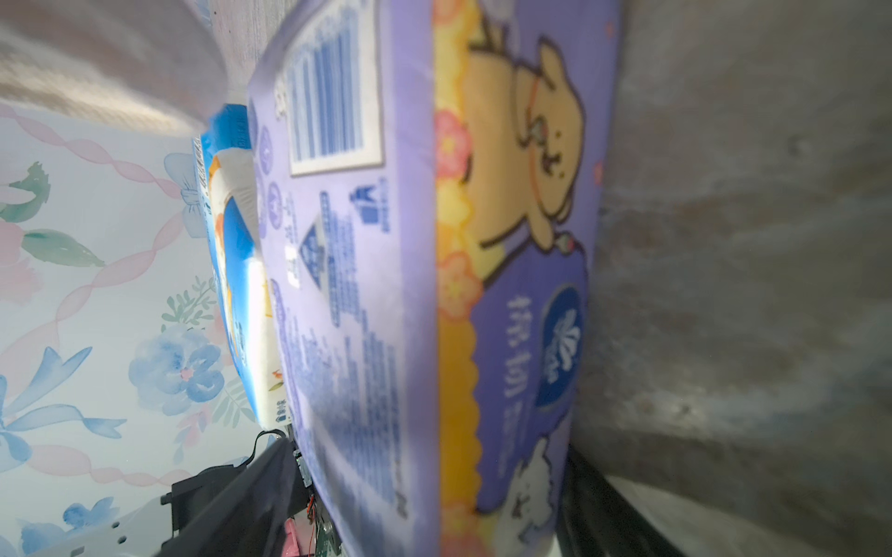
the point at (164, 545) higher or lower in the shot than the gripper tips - lower
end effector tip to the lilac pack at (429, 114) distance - 8.8 cm
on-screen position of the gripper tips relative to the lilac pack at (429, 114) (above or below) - below
